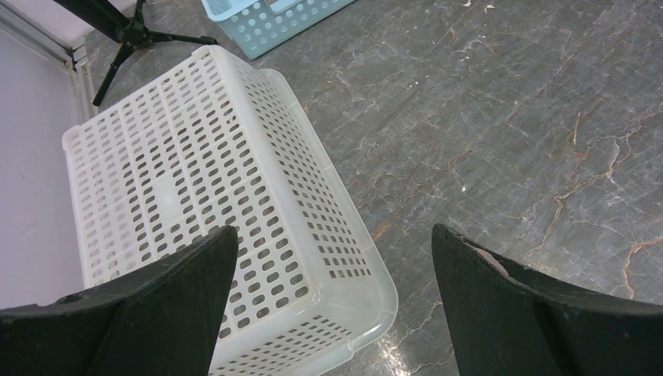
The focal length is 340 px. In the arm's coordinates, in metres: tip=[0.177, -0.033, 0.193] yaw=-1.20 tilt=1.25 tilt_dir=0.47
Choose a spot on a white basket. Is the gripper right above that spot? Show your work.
White basket: pixel (198, 158)
Going straight down, the gripper lands at: (389, 273)
Offset right in the picture: about -0.145 m
Offset up in the picture: about 0.092 m
Picture right, in the arm's axes = (cos(yaw), sin(yaw)) = (cos(-1.20), sin(-1.20)) = (0.362, -0.932)
Picture up, in the arm's axes = (-sin(yaw), cos(yaw)) = (0.932, 0.362)
Move = offset right * picture right + offset up * picture up = -0.145 * (0.362, -0.932) + 0.092 * (0.932, 0.362) = (0.033, 0.168) m
New position = tip + move = (0.177, -0.033) + (0.033, 0.168) = (0.210, 0.135) m
Length of the move = sqrt(0.033^2 + 0.168^2) = 0.171 m
Lined up (within 0.02 m)? 0.171 >= 0.02, so no
